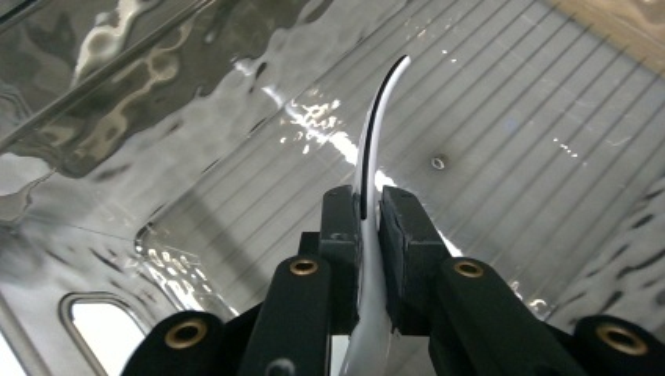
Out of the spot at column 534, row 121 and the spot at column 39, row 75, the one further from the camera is the spot at column 534, row 121.
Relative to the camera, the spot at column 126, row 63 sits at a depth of ninety-six millimetres.
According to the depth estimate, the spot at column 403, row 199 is eighty-eight millimetres from the camera.
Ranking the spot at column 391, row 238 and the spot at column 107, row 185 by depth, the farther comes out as the spot at column 107, row 185.
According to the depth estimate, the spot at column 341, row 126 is one hundred sixty-eight millimetres from the camera.
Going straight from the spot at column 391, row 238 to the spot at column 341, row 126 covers ninety-seven millimetres.
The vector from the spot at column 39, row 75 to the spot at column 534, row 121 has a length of two hundred two millimetres.
